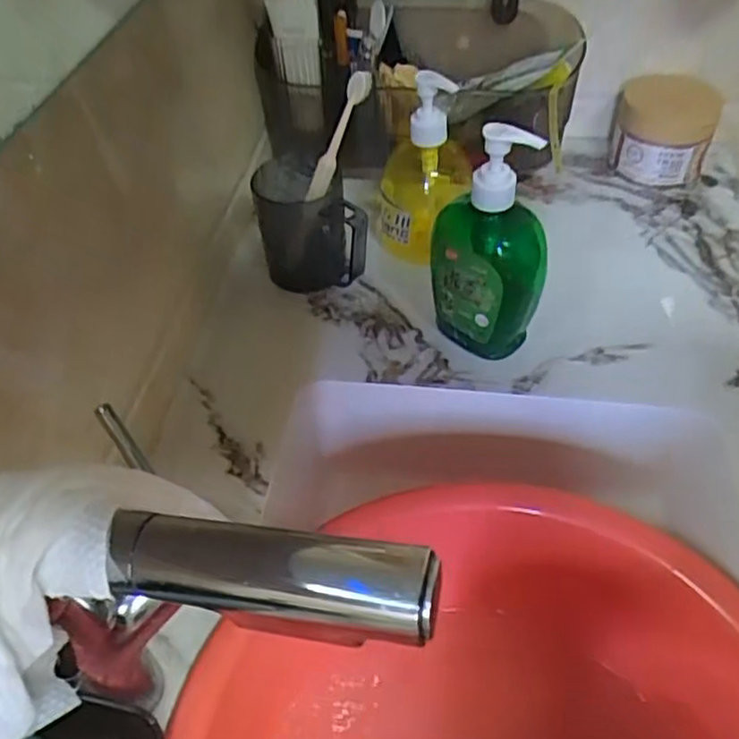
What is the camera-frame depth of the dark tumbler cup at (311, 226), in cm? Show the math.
Edges: (298, 156), (298, 293)
Actual size across the line of sight ≈ 12.3 cm
Size in the image = 293 − 156 = 137 px
Focal length ≈ 700 px
Distance from the camera = focal length × actual size / size in the image = 700 × 12.3 / 137 = 62.8 cm
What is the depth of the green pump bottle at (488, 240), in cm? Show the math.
Edges: (488, 123), (488, 359)
Actual size across the line of sight ≈ 17.7 cm
Size in the image = 359 − 123 = 236 px
Distance from the camera = focal length × actual size / size in the image = 700 × 17.7 / 236 = 52.5 cm
